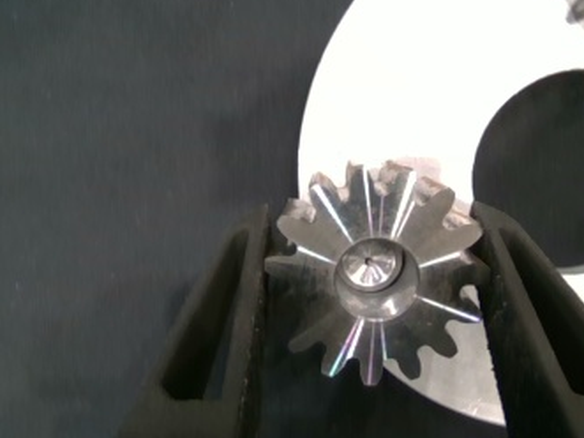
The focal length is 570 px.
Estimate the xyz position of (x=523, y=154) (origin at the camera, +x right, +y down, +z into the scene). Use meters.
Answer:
(0.059, -0.016, 0.144)

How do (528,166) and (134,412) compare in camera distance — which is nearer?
(134,412)

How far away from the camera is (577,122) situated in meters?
0.142

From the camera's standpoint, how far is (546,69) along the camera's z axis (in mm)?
138

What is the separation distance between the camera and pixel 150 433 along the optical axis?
7.1 cm

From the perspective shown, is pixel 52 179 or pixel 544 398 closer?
pixel 544 398

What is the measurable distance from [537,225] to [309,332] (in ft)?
0.244

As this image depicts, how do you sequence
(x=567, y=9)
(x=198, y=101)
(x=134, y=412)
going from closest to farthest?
(x=134, y=412), (x=567, y=9), (x=198, y=101)

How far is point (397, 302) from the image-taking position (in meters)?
0.105

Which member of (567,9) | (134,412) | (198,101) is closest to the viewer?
(134,412)

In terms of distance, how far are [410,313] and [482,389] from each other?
5.8 centimetres

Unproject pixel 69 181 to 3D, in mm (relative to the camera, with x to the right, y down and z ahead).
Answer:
(-62, -10, 162)

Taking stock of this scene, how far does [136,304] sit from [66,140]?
0.049 m

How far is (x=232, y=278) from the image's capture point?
0.338 ft

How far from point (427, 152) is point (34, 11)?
0.360ft

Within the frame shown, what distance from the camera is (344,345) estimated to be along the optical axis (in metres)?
0.106

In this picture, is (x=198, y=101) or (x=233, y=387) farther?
(x=198, y=101)

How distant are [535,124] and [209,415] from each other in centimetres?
11.2

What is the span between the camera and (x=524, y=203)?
145mm

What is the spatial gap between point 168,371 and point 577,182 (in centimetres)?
11.4

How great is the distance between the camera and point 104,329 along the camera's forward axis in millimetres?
168

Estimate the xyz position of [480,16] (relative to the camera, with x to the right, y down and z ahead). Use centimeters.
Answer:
(4.5, -4.8, 13.7)

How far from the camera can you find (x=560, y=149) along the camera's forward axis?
0.469 feet
